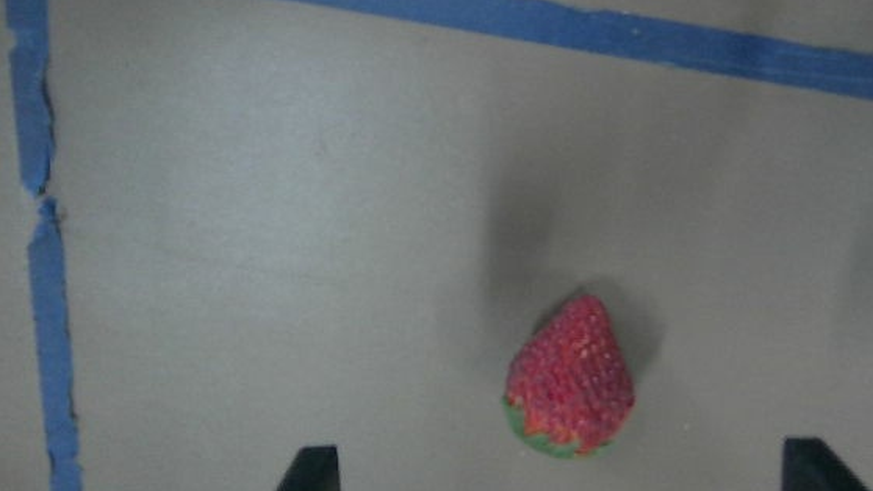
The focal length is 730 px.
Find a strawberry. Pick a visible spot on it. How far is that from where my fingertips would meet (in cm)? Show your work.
Where the fingertips would meet: pixel (556, 459), depth ≈ 16.0 cm
Strawberry: pixel (570, 391), depth ≈ 17.0 cm
Forward = object depth - fingertip depth = 17.0 - 16.0 = 1.0 cm
Right of the fingertips ≈ 0.4 cm
Down from the fingertips ≈ -1.2 cm
Total distance = √(forward² + right² + down²) = √(1.0² + 0.4² + (-1.2)²) = 1.6 cm
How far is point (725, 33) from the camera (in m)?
0.161
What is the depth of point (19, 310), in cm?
19.5
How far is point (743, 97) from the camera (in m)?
0.166
